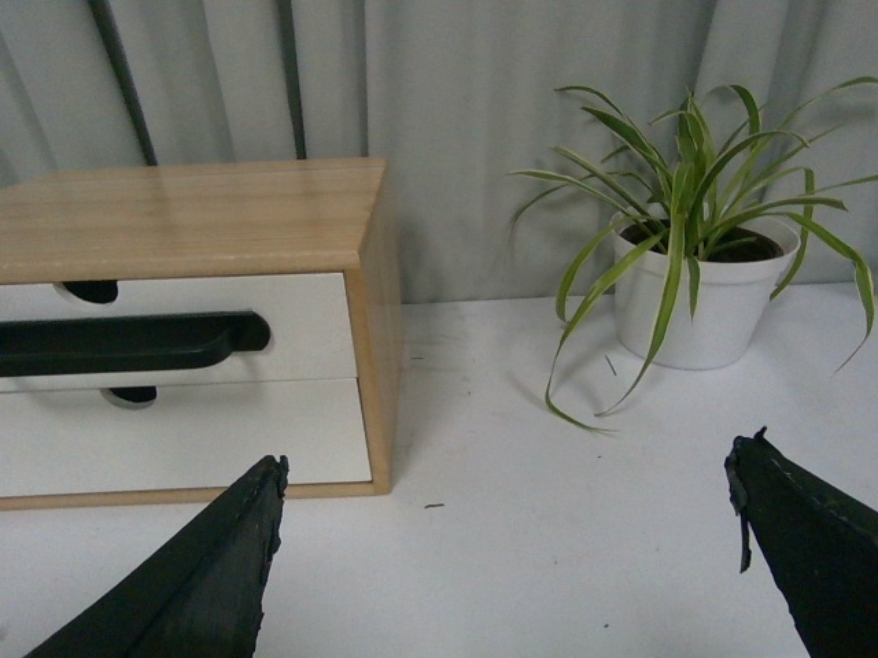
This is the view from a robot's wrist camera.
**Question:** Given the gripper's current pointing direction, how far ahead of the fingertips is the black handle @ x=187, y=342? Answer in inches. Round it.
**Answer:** 8 inches.

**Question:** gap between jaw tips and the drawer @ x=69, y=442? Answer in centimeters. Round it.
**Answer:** 41 centimeters.

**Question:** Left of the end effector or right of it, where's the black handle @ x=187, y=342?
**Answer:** Left.

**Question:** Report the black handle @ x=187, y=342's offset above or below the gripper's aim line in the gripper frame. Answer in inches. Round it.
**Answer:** 4 inches down.

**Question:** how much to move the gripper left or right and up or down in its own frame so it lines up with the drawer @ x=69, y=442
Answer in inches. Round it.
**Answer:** 11 inches left / 8 inches down.

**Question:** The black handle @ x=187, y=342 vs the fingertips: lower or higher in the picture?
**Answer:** Higher.

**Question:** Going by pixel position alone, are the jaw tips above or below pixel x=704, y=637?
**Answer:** Above.

